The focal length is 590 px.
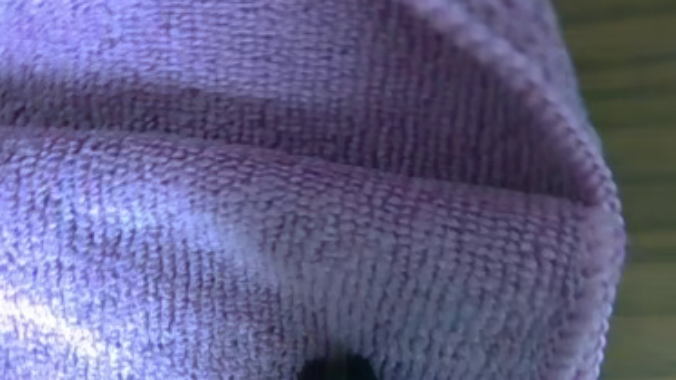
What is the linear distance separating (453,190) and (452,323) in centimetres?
2.0

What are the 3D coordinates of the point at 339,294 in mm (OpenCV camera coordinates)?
(0, 16, 89)

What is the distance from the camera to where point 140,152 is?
0.303 ft

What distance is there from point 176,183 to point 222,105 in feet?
0.047

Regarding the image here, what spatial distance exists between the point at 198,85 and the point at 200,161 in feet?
0.042

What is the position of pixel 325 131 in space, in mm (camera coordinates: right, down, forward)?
(-2, -9, 92)

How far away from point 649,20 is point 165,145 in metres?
0.074

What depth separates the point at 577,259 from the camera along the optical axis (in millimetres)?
84

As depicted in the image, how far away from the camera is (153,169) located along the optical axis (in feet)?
0.300

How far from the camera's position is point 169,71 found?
9.4 centimetres

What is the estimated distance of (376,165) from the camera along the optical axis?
0.092m

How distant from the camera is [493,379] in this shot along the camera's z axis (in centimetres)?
9.0

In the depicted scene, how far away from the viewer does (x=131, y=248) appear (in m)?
0.094

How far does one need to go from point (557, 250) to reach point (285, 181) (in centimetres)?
4.1

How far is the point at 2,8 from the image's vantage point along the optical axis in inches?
3.80

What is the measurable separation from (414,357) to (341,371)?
0.011 m

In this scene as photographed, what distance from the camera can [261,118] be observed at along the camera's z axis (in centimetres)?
9.3

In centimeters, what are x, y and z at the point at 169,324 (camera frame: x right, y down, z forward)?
(-2.8, 2.2, 9.6)
